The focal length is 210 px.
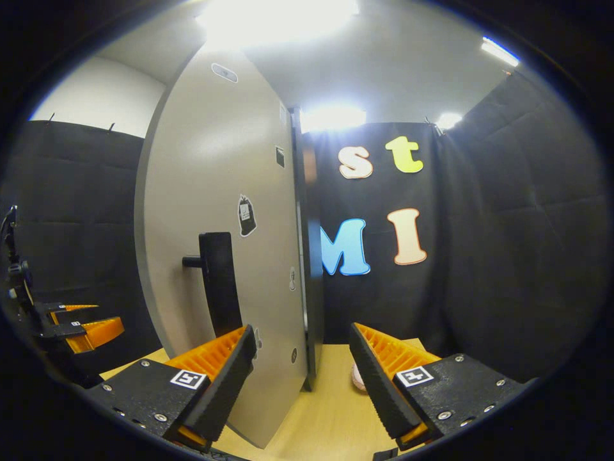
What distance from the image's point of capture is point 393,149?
1036 mm

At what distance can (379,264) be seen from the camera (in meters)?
0.920

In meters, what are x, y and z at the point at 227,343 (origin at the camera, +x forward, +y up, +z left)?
(0.110, -0.086, 0.053)

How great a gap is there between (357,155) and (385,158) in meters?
0.160

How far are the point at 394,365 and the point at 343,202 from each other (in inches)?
39.52

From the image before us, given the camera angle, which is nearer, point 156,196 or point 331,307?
point 156,196

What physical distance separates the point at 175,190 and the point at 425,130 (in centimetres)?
139.2

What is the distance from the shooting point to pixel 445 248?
84.1 centimetres

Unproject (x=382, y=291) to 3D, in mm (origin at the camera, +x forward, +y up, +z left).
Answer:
(885, -325, -358)

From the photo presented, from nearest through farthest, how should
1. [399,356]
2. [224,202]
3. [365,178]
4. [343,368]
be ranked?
[399,356]
[224,202]
[343,368]
[365,178]

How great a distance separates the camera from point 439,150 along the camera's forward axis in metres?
0.934

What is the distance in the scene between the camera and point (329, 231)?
40.10 inches

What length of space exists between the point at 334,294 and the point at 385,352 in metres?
0.873

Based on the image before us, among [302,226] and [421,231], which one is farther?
[421,231]

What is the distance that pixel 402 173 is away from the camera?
3.258 ft

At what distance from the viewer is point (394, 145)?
1037 millimetres

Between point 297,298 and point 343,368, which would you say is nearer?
point 297,298

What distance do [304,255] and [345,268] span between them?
1.809 feet

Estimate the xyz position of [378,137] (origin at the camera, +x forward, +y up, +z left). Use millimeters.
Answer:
(1073, 636, -435)

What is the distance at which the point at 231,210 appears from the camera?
213mm

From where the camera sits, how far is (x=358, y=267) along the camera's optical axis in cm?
93.4

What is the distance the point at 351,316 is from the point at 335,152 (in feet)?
3.329

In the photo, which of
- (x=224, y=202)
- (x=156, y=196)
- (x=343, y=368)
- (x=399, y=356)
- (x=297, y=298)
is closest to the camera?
(x=399, y=356)
